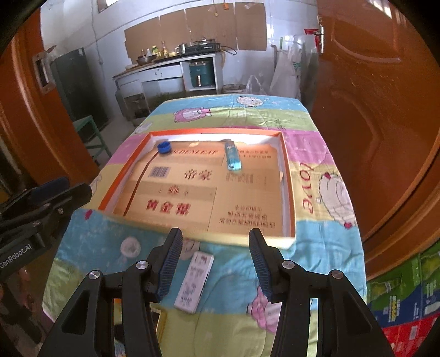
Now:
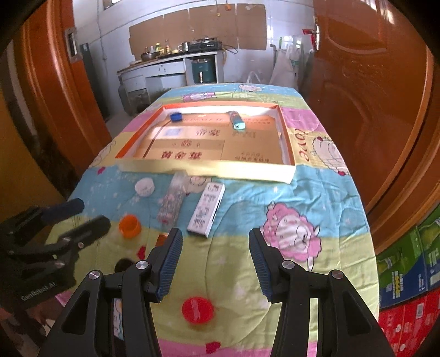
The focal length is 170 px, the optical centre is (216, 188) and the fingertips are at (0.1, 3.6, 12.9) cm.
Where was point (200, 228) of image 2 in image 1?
[187, 307]
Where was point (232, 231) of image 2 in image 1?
[219, 308]
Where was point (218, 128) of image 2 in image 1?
[210, 167]
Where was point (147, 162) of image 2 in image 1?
[130, 221]
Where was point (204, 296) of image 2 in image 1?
out of view
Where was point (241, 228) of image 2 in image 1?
[228, 305]
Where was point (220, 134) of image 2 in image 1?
[211, 178]
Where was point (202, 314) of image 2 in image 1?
out of view
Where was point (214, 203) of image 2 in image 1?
[202, 279]
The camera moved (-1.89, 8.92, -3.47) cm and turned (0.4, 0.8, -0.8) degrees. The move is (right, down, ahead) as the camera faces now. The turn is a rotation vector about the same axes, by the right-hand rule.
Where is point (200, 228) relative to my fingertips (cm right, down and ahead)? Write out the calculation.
In image 1: (187, 307)
Lens distortion: too large to triangulate
Depth ≈ 19.0 cm
Right of the camera ≈ -1.9 cm
Down from the camera ≈ 4.6 cm
Offset = (right, down, depth) - fingertips = (-1.9, 4.6, 19.0) - (0.1, 3.6, 12.9) = (-2.0, 1.0, 6.1) cm
Would the fingertips close on that exact spot? no
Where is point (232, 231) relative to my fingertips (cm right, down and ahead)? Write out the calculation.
In image 1: (219, 308)
Lens distortion: too large to triangulate
Depth ≈ 19.5 cm
Right of the camera ≈ 1.8 cm
Down from the camera ≈ 5.1 cm
Offset = (right, down, depth) - fingertips = (1.8, 5.1, 19.5) - (0.1, 3.6, 12.9) = (1.7, 1.5, 6.6) cm
Would the fingertips close on that exact spot? no
